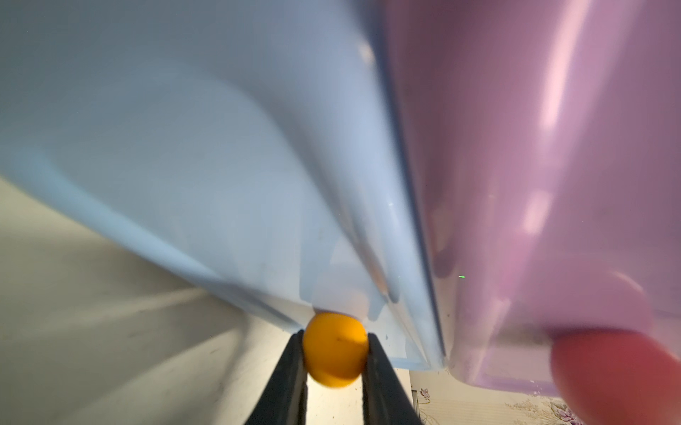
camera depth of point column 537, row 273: 5 cm
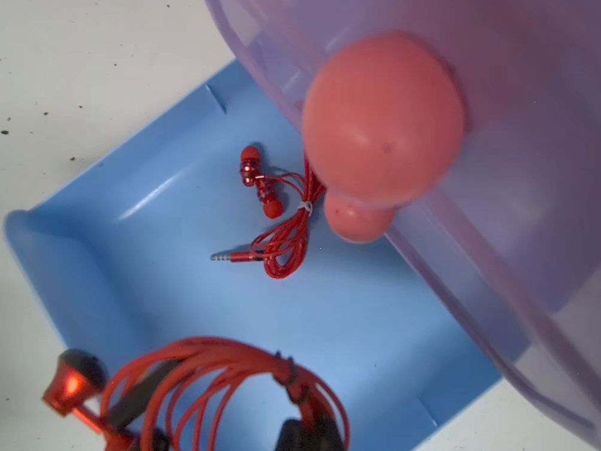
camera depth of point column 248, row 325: 24 cm
